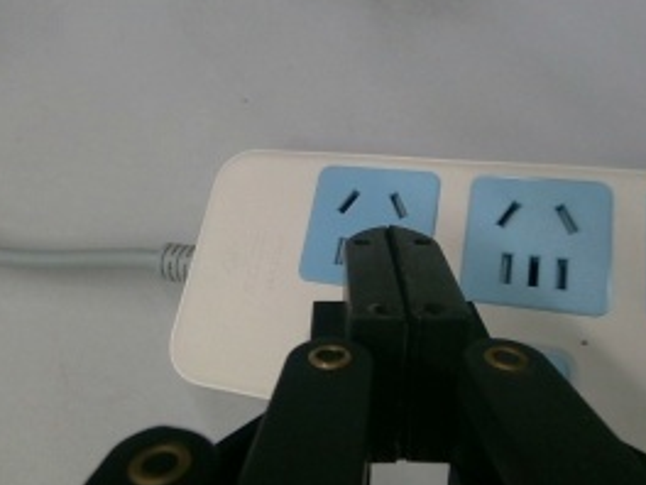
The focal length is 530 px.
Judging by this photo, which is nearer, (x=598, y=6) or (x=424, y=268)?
(x=424, y=268)

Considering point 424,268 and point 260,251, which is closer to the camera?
point 424,268

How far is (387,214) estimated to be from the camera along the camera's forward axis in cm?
14.1

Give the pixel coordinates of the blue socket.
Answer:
(370,224)

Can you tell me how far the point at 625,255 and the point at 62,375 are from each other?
0.578 ft

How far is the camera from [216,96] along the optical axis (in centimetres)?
20.8

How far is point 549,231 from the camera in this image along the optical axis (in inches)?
5.08

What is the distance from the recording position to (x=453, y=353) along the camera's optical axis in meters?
0.076

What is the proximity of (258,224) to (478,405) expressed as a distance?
9.6cm

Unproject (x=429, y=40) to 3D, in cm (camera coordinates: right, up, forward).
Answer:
(3.9, 7.4, 19.2)

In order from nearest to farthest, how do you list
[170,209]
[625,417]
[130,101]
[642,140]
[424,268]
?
[424,268]
[625,417]
[642,140]
[170,209]
[130,101]

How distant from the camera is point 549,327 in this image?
122mm

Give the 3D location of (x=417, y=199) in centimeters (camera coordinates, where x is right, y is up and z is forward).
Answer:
(2.5, 1.1, 14.0)

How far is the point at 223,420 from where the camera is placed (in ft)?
0.534

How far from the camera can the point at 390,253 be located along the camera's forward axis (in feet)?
0.304

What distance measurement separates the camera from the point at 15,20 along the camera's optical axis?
25.8 cm

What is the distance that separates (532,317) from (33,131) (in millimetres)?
213
